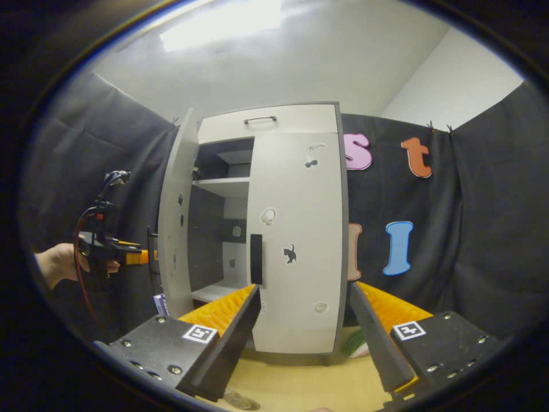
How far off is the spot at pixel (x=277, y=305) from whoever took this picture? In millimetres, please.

approximately 437 mm

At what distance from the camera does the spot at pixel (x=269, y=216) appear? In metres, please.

approximately 0.485 m

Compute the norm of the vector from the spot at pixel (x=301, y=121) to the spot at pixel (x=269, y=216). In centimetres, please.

approximately 37.4 cm

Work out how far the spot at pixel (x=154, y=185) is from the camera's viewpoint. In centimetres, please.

approximately 93.0 cm

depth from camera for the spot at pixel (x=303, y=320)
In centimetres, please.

approximately 41.7 cm

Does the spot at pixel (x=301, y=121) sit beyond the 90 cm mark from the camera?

nope

